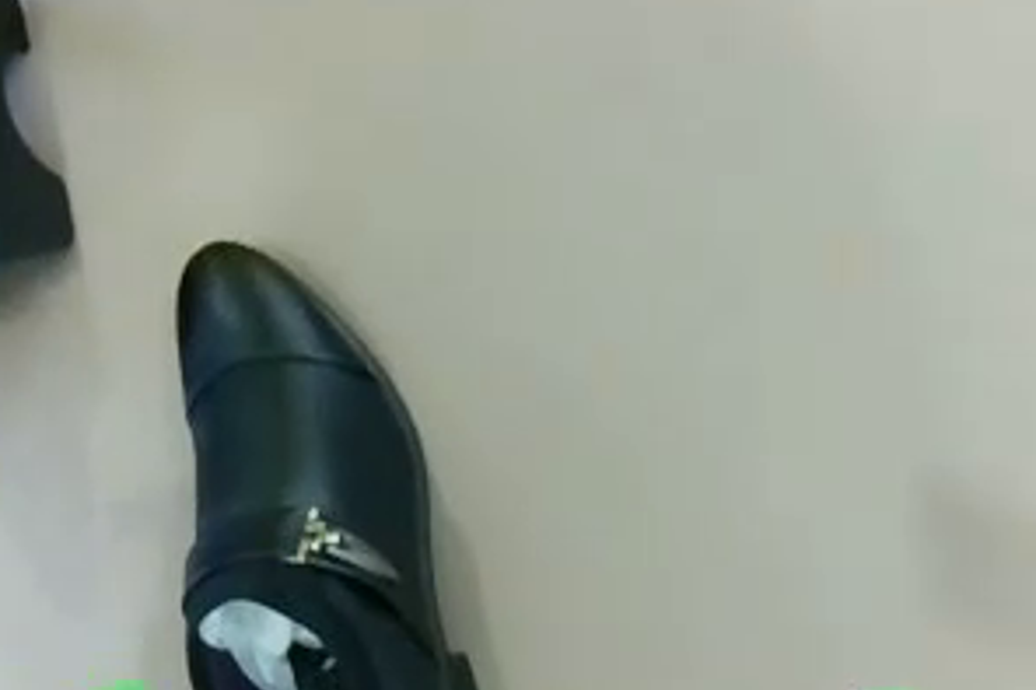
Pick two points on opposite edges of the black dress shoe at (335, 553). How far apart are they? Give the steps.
True span ≈ 9.7 cm
Edges: (187, 590), (428, 530)
Apparent span = √((428 − 187)² + (590 − 530)²) = 248 px
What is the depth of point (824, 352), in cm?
45.3
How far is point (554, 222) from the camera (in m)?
0.504
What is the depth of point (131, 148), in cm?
60.5
